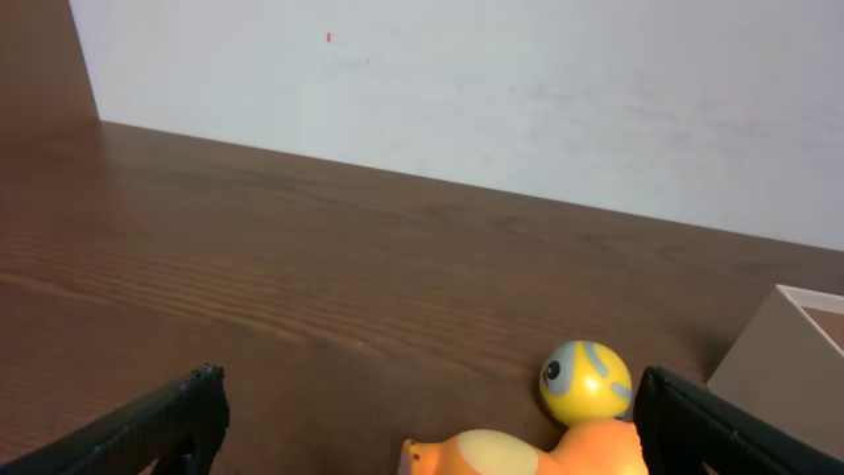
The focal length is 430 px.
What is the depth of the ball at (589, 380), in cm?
26.9
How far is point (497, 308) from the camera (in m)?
0.393
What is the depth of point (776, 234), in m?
0.594
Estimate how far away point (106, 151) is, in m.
0.568
